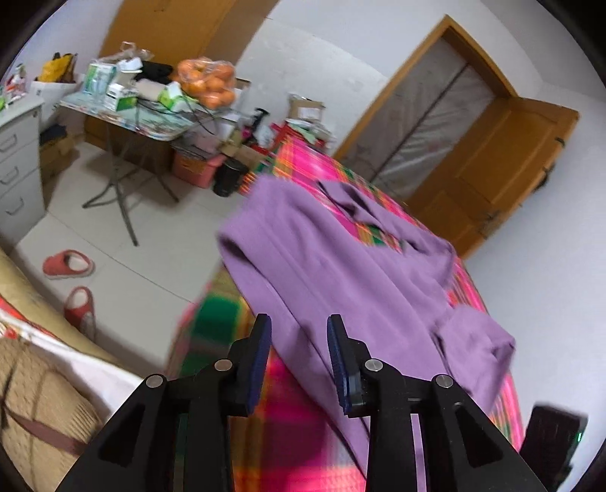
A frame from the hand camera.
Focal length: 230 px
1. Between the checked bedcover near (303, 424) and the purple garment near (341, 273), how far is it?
About 12.6 centimeters, straight-line.
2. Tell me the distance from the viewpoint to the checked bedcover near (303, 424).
12.4 centimeters.
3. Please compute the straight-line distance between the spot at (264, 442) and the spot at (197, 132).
Around 151.8 centimeters, point to point.
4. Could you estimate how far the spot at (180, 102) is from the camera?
The camera is 58.2 centimeters from the spot at (180, 102).
